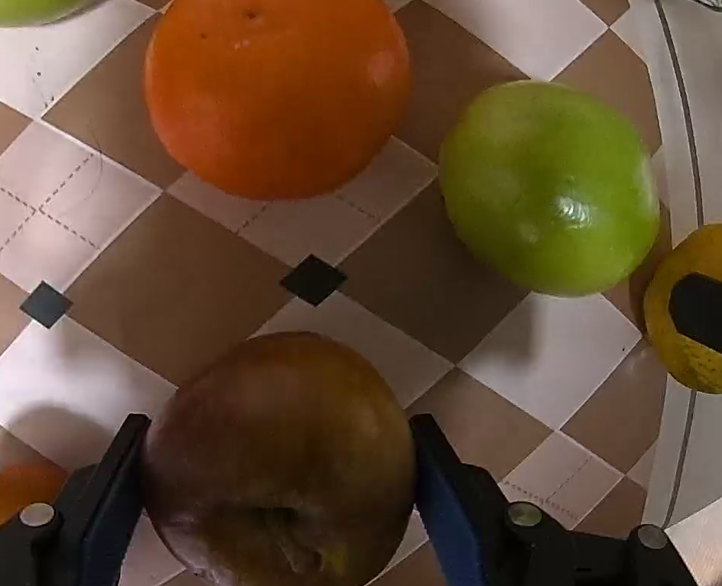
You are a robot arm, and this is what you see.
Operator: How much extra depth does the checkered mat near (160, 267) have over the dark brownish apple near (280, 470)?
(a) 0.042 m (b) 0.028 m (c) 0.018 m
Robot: (a) 0.042 m
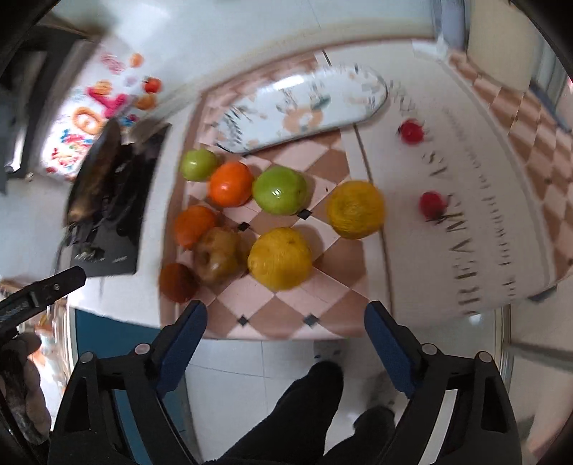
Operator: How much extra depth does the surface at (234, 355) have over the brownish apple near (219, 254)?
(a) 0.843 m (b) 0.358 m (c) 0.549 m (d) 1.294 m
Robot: (a) 0.843 m
